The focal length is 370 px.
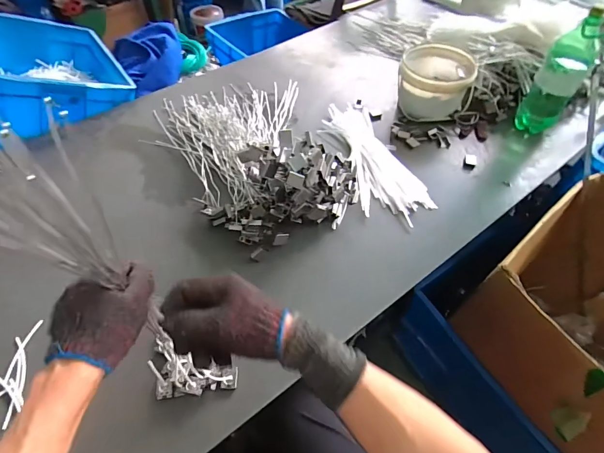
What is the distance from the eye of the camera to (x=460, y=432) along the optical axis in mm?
372

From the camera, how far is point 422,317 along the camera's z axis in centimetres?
122.0

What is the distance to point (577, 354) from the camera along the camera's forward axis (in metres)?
0.704

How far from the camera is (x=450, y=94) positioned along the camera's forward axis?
1113 mm

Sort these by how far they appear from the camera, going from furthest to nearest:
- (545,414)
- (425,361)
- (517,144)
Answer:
(425,361), (517,144), (545,414)

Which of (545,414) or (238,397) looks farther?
(545,414)

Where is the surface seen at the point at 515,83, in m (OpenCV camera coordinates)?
(0.720, -0.483, 1.252)

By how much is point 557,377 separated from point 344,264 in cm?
50.7

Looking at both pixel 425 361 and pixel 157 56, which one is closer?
pixel 425 361

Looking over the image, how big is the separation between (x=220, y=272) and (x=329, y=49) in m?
1.153

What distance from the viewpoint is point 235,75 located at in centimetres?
134.3

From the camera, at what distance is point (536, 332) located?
78.2cm

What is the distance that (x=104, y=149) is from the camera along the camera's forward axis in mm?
1064

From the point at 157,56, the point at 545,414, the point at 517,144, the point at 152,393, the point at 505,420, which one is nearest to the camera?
the point at 152,393

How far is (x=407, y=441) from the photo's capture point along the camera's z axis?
366 millimetres

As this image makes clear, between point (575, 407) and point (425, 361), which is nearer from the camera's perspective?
point (575, 407)

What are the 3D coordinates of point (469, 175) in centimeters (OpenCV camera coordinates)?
(45.8, -14.0, 101.4)

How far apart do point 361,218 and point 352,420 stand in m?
0.569

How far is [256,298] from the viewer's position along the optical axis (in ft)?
1.301

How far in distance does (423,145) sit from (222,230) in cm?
64.3

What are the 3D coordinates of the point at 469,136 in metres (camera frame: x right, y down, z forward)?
(0.516, -0.277, 1.143)

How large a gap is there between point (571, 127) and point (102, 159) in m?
1.467

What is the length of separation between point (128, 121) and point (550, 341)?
1.258m
